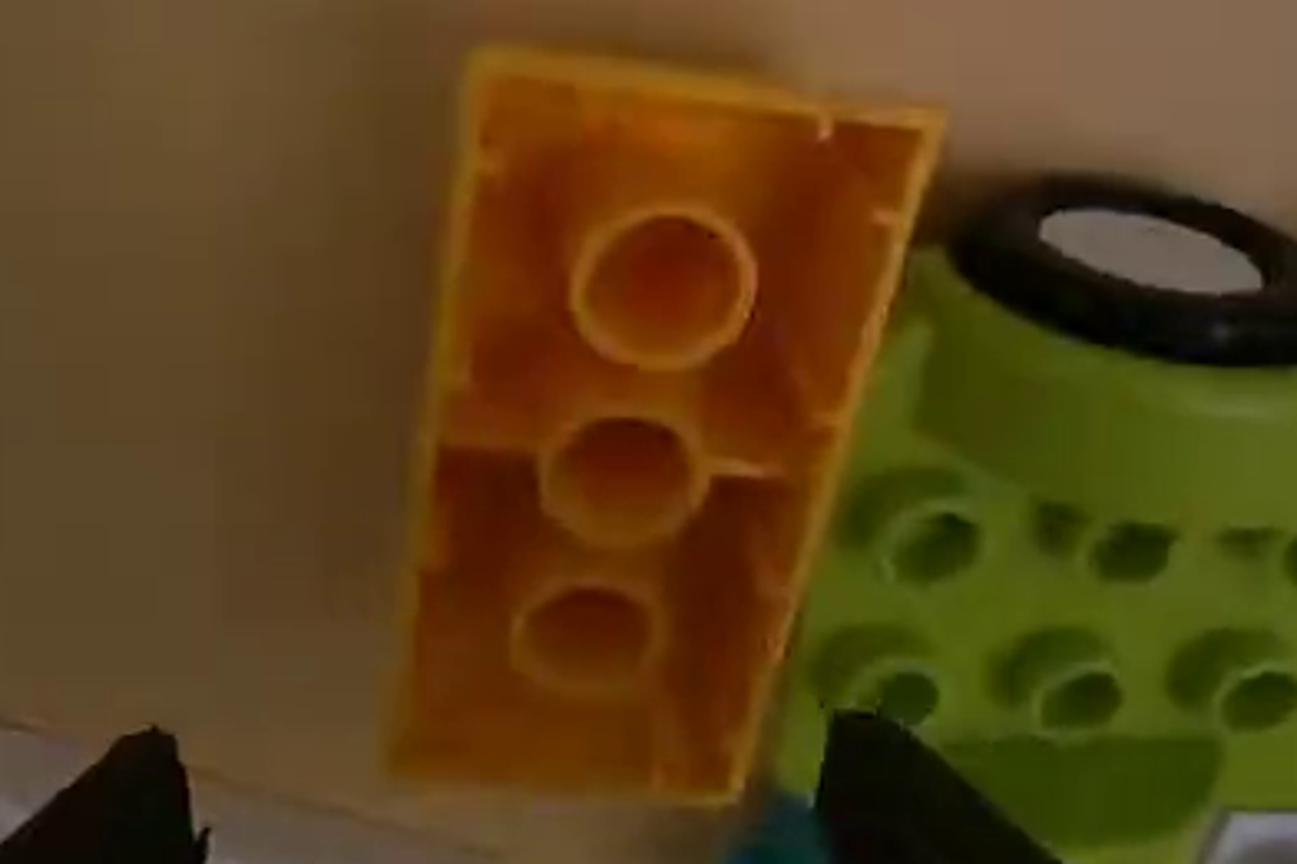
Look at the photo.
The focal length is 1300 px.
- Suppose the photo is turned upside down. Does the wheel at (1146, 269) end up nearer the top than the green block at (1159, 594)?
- no
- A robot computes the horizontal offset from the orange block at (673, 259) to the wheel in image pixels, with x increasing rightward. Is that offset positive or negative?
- positive
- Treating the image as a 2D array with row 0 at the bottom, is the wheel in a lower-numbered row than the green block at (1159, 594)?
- no
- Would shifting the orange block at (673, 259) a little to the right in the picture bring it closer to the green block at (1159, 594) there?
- yes
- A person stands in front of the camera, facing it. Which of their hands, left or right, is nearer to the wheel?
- left
